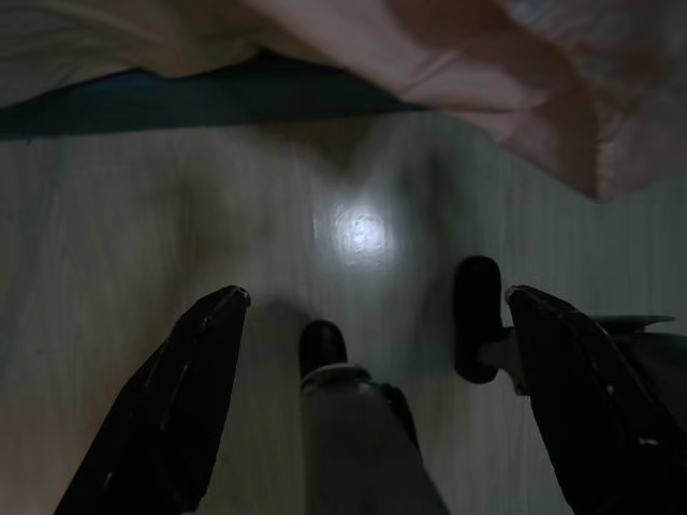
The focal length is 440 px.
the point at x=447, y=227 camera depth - 665mm.
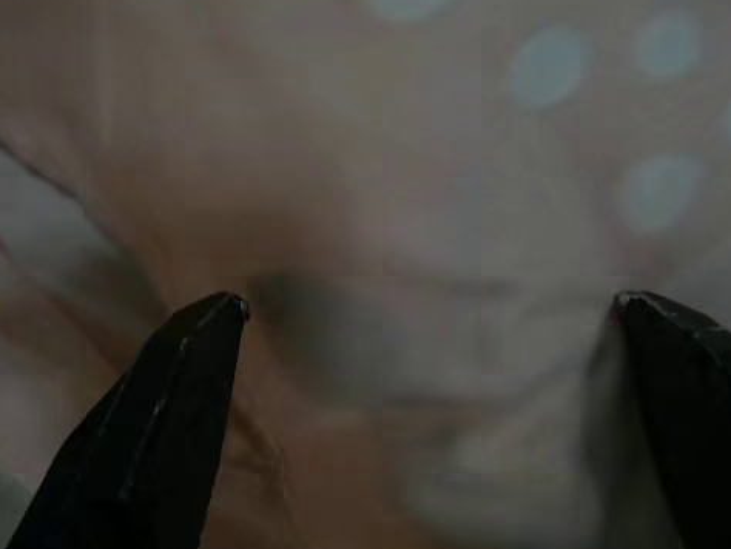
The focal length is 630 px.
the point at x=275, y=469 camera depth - 113mm.
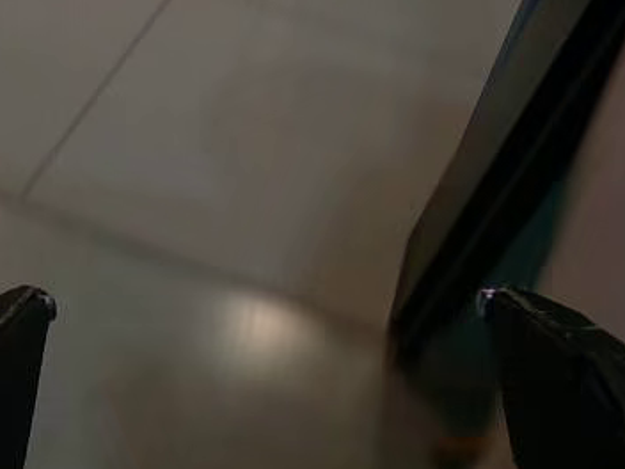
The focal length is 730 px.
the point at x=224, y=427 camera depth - 796mm.
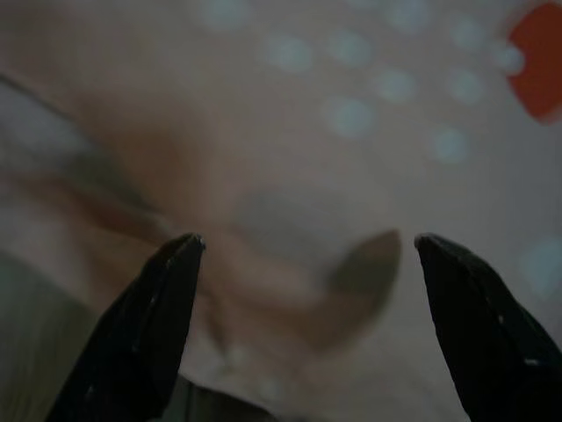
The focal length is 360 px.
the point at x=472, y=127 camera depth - 135mm.
